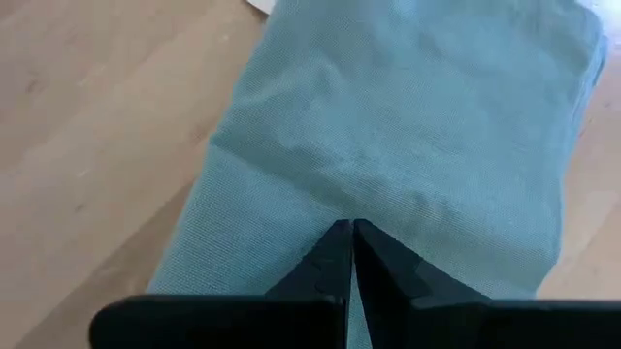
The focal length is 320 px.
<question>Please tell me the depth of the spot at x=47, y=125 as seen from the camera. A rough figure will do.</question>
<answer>Roughly 0.11 metres from the viewpoint.</answer>
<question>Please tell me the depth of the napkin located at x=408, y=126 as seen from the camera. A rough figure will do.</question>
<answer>Roughly 0.12 metres from the viewpoint.</answer>
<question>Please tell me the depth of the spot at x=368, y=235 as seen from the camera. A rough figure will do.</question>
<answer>Roughly 0.09 metres from the viewpoint.</answer>
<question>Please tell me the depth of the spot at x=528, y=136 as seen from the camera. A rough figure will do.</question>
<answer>Roughly 0.13 metres from the viewpoint.</answer>
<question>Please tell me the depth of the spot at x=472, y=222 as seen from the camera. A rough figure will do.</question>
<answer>Roughly 0.11 metres from the viewpoint.</answer>
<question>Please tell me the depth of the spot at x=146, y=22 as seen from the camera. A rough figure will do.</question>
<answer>Roughly 0.12 metres from the viewpoint.</answer>
